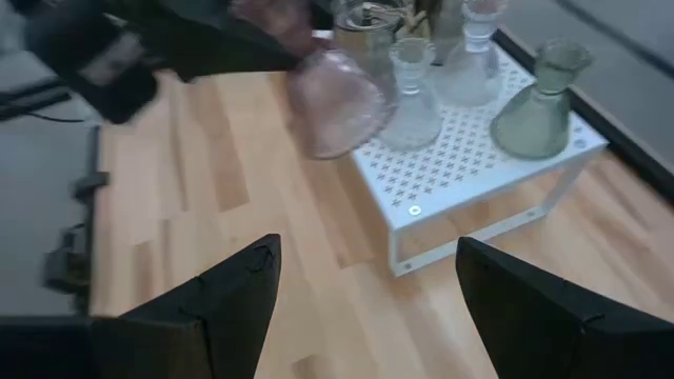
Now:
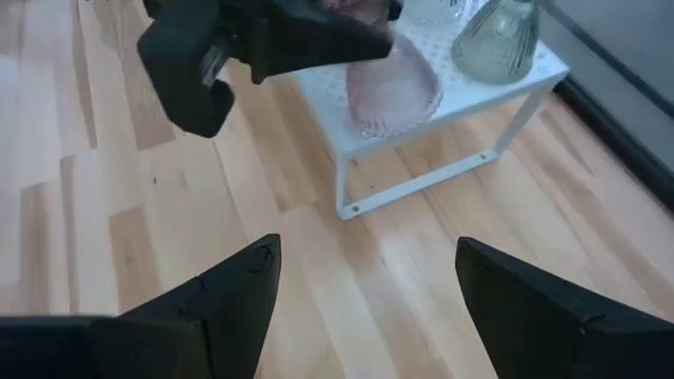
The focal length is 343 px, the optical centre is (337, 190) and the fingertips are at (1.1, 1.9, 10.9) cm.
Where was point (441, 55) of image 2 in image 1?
[480, 134]
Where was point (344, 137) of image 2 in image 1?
[397, 208]
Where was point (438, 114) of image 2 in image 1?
[479, 189]
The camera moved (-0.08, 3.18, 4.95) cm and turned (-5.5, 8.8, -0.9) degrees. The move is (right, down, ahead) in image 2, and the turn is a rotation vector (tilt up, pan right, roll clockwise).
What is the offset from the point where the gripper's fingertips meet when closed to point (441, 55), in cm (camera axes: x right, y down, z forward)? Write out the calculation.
In image 1: (480, 134)
Lens distortion: small
Corrected for the turn = (480, 134) rotated by (5.5, -8.8, 0.9) degrees = (425, 105)
Shift in y = 105 - 55 = 50 px
Pixels from centre = 105 - 190 = -85 px
Depth = (focal length * move down - pixels from centre * move ahead) / shift = (343 * 3.18 - (-85) * 4.95) / 50 = (1090.74 - (-420.75)) / 50 = 1511.49 / 50 = 30.2 cm
Right of the camera = (x - centre x) * depth / focal length = (441 - 337) * 30.2 / 343 = 9.2 cm
Down from the camera = (y - centre y) * depth / focal length = (55 - 190) * 30.2 / 343 = -11.9 cm
Offset = (right, down, depth) - fingertips = (9.2, -11.9, 30.2) - (1.1, 1.9, 10.9) = (8.1, -13.8, 19.3) cm
Between the fingers? no
